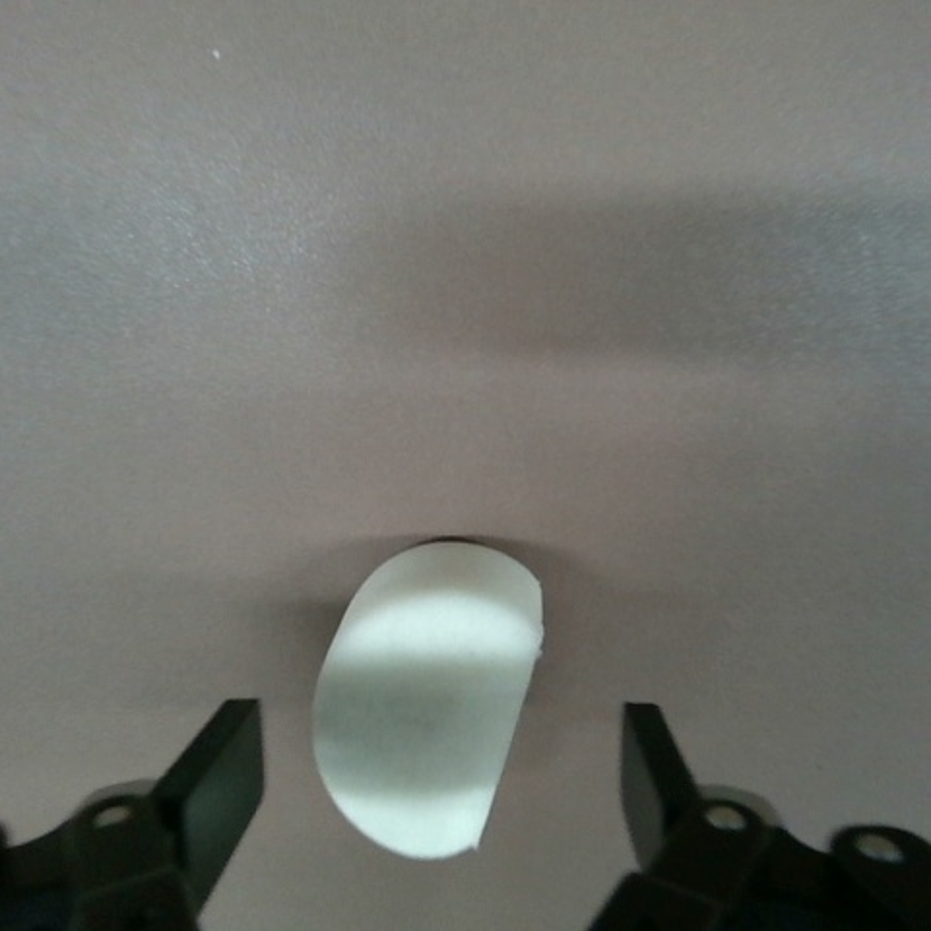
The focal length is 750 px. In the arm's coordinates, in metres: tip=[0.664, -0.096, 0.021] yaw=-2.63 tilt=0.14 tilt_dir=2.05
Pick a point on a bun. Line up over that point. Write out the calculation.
Bun: at (421, 722)
Going straight down, the gripper lands at: (439, 758)
Error right in the picture ≈ -0.002 m
Error up in the picture ≈ 0.015 m
Picture right, in the arm's axes = (cos(yaw), sin(yaw)) = (cos(-2.63), sin(-2.63)) = (-0.872, -0.490)
Picture up, in the arm's axes = (-sin(yaw), cos(yaw)) = (0.490, -0.872)
Move = error right × picture right + error up × picture up = -0.002 × (-0.872, -0.490) + 0.015 × (0.490, -0.872) = (0.009, -0.012) m
New position = tip + move = (0.664, -0.096) + (0.009, -0.012) = (0.673, -0.108) m
Distance to move = √(0.009² + (-0.012)²) = 0.015 m
Lined up before moving (within 0.02 m)? 0.015 < 0.02, so yes
